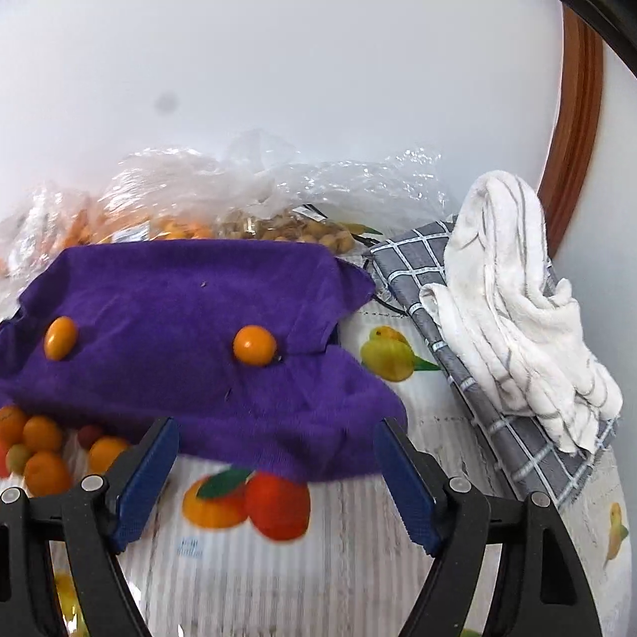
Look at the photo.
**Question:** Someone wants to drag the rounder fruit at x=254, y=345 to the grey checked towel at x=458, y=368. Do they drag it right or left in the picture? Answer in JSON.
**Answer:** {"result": "right"}

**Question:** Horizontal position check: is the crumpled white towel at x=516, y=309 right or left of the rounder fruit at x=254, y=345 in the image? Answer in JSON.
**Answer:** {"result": "right"}

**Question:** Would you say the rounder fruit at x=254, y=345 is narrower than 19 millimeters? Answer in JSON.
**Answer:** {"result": false}

